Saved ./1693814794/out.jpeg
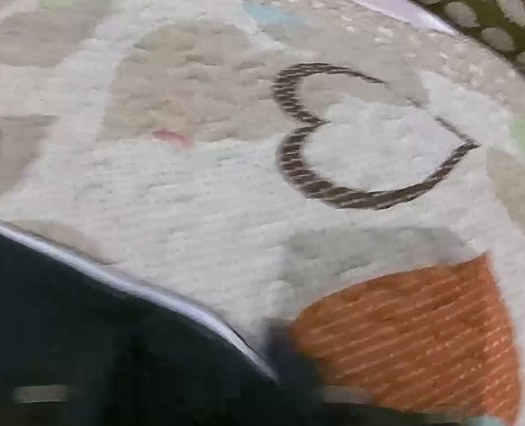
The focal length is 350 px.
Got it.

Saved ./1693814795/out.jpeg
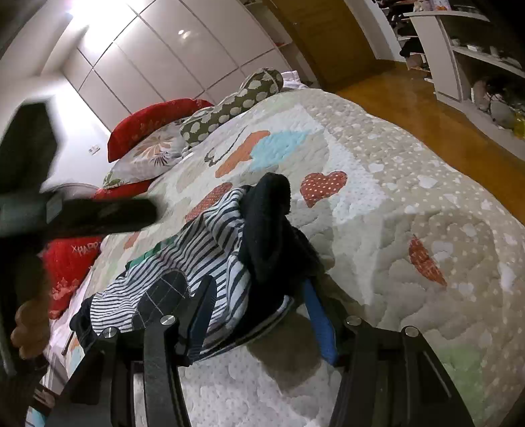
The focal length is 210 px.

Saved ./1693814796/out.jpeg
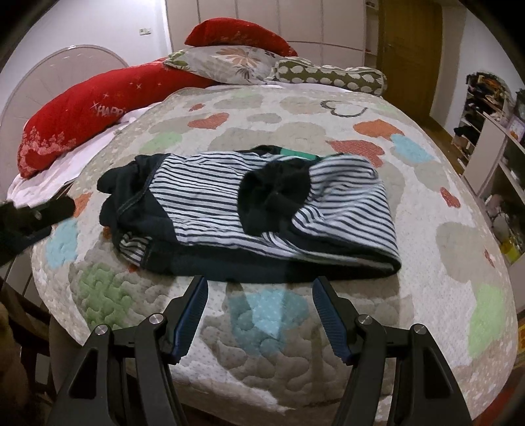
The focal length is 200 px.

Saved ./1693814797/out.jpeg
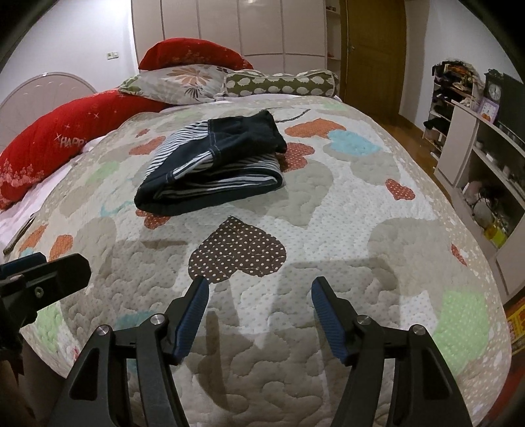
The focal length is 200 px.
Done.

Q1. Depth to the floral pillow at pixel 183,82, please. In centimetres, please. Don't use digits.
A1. fifty-six centimetres

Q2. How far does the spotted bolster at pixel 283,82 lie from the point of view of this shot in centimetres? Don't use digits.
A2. fifty-six centimetres

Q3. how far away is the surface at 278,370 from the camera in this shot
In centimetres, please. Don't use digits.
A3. ten centimetres

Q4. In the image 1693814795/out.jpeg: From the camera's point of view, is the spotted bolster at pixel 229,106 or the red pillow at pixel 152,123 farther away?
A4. the red pillow

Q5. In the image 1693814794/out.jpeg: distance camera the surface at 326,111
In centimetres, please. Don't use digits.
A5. eighteen centimetres

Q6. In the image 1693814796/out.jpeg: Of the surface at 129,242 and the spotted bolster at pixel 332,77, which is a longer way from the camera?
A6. the spotted bolster at pixel 332,77

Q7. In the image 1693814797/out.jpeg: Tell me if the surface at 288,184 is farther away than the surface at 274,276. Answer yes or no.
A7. yes

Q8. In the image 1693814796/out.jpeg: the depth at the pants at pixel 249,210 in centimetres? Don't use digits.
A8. seventeen centimetres

